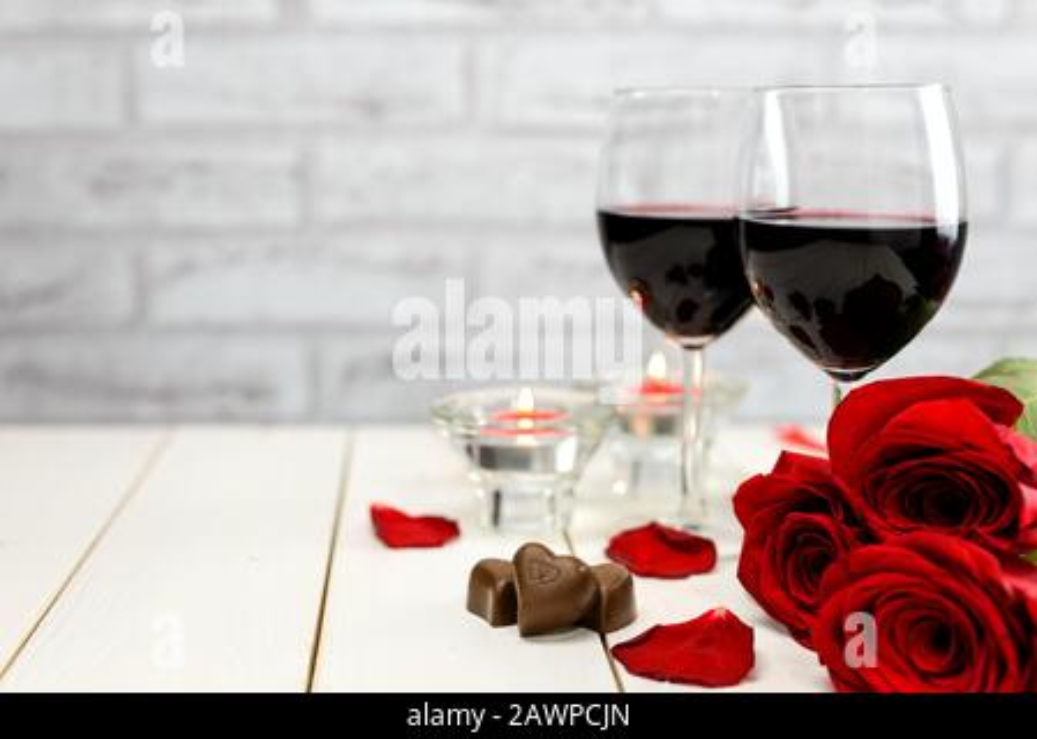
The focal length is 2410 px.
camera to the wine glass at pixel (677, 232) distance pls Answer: It's about 993 millimetres away.
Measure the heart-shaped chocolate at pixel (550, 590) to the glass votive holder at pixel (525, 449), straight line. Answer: Close to 135 millimetres.
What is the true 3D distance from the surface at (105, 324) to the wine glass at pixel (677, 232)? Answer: Roughly 501 millimetres.
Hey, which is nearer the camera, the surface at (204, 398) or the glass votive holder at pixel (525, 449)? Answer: The closer one is the glass votive holder at pixel (525, 449).
